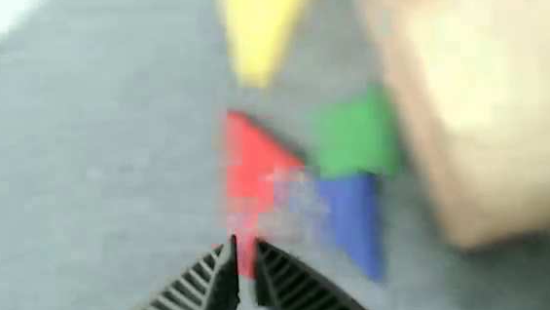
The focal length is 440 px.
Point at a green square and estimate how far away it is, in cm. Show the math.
Position in the image: (354, 130)
Opposite edges: (315, 133), (396, 130)
Apparent size = √((396 - 315)² + (133 - 130)²) = 81 px
Physical size ≈ 3.9 cm
Distance from the camera = focal length · physical size / apparent size = 440 · 3.9 / 81 = 21.2 cm
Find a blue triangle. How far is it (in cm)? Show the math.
Position in the image: (349, 196)
Opposite edges: (345, 177), (356, 265)
Apparent size = √((356 - 345)² + (265 - 177)²) = 89 px
Physical size ≈ 3.9 cm
Distance from the camera = focal length · physical size / apparent size = 440 · 3.9 / 89 = 19.3 cm
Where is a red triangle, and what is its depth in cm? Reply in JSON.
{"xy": [257, 162], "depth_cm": 23.0}
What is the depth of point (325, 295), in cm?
10.1
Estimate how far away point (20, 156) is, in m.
0.355
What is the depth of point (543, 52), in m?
0.172
